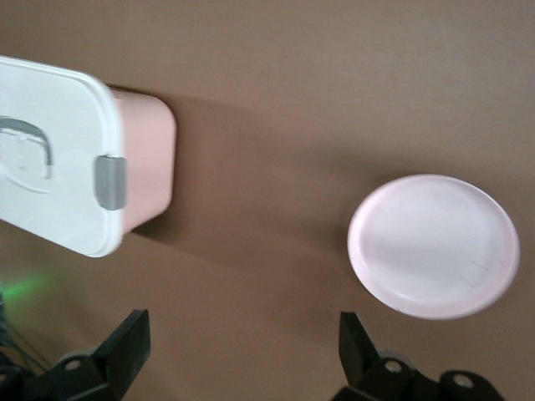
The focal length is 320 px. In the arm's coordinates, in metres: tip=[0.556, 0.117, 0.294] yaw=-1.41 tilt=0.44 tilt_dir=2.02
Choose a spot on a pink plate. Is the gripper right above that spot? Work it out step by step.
Pink plate: pixel (434, 244)
Where the gripper would land: (352, 197)
Gap right in the picture ≈ 0.103 m
Gap up in the picture ≈ -0.051 m
Picture right, in the arm's axes = (cos(yaw), sin(yaw)) = (cos(-1.41), sin(-1.41)) = (0.160, -0.987)
Picture up, in the arm's axes = (-sin(yaw), cos(yaw)) = (0.987, 0.160)
Move = gap right × picture right + gap up × picture up = 0.103 × (0.160, -0.987) + (-0.051) × (0.987, 0.160) = (-0.034, -0.110) m
Target = tip + move = (0.556, 0.117) + (-0.034, -0.110) = (0.522, 0.007) m
Distance to move = √((-0.034)² + (-0.110)²) = 0.115 m
Lined up (within 0.02 m)? 0.115 ≥ 0.02, so no
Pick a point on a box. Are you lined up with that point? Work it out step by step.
Box: pixel (58, 180)
Where the gripper would land: (352, 197)
Gap right in the picture ≈ -0.352 m
Gap up in the picture ≈ 0.031 m
Picture right, in the arm's axes = (cos(yaw), sin(yaw)) = (cos(-1.41), sin(-1.41)) = (0.160, -0.987)
Picture up, in the arm's axes = (-sin(yaw), cos(yaw)) = (0.987, 0.160)
Move = gap right × picture right + gap up × picture up = -0.352 × (0.160, -0.987) + 0.031 × (0.987, 0.160) = (-0.026, 0.352) m
Target = tip + move = (0.556, 0.117) + (-0.026, 0.352) = (0.530, 0.469) m
Distance to move = √((-0.026)² + 0.352²) = 0.353 m
Lined up (within 0.02 m)? 0.353 ≥ 0.02, so no
